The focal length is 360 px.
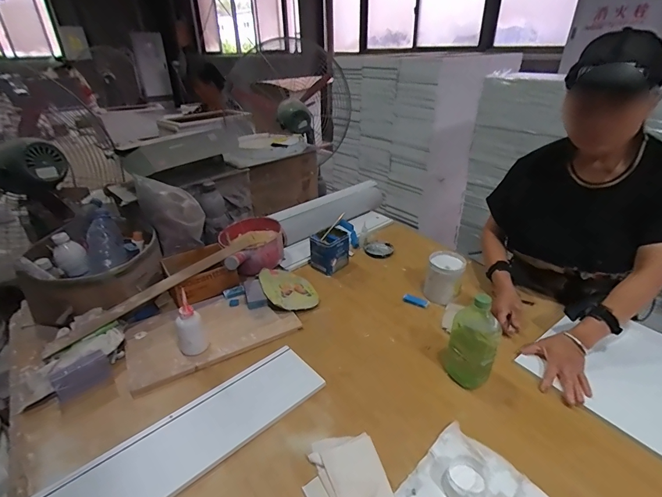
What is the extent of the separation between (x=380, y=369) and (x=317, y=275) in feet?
1.37

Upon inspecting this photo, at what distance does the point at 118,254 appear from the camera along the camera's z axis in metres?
0.99

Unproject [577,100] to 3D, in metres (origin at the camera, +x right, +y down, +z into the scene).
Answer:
(0.520, -0.310, 0.751)

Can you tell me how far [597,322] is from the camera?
770mm

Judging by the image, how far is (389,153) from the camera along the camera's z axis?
2150mm

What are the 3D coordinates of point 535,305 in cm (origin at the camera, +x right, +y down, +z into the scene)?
(57.5, 16.1, 100.4)

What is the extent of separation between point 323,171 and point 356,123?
391mm

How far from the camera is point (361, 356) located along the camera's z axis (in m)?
0.84

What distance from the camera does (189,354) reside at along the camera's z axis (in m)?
0.83

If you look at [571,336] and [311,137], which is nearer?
[571,336]

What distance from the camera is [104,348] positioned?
2.599ft

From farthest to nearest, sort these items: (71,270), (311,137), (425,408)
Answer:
(311,137) > (71,270) > (425,408)

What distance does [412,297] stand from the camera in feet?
3.37

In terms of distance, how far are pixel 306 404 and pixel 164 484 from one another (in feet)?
0.94

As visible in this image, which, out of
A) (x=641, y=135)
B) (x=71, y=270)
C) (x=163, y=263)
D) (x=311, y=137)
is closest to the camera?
(x=641, y=135)

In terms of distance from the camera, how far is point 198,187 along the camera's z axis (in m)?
1.14

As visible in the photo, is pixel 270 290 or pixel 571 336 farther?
pixel 270 290

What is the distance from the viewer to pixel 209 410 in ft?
2.35

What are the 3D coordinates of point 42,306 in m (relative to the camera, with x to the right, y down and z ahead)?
(-0.723, 0.147, 0.895)

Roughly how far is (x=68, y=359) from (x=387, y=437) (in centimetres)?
69.0

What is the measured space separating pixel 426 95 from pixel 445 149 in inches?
13.07

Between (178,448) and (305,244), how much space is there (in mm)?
776
